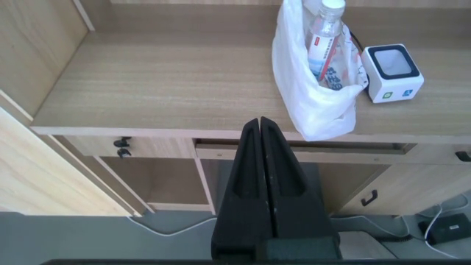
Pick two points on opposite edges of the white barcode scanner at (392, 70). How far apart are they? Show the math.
True size: about 12.2 cm
Edge pixels: (389, 45), (396, 100)
Apparent size = sqrt((396 - 389)^2 + (100 - 45)^2) = 55 px
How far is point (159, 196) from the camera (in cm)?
100.7
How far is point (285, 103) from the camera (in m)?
0.48
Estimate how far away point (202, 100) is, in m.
0.52
